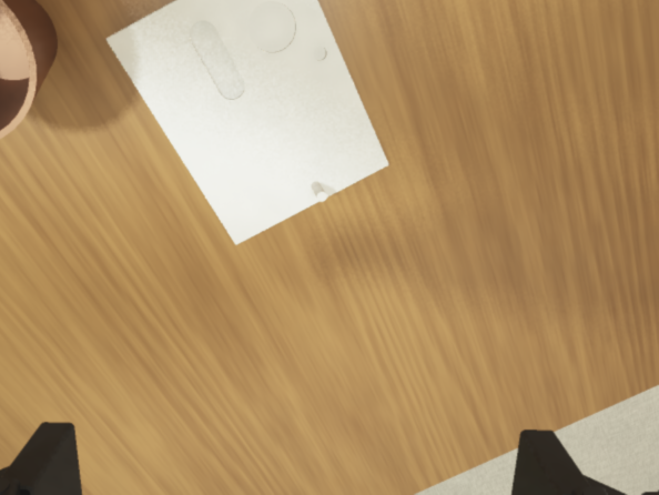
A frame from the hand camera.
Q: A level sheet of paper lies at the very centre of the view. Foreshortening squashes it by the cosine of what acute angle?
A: 30 deg
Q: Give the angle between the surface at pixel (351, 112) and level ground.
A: 0 deg
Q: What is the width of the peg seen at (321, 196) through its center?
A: 0.7 centimeters
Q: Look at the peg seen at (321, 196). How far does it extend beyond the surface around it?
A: 2.2 centimeters
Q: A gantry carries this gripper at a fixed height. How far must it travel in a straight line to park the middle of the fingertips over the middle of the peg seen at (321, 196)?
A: 6.7 centimeters
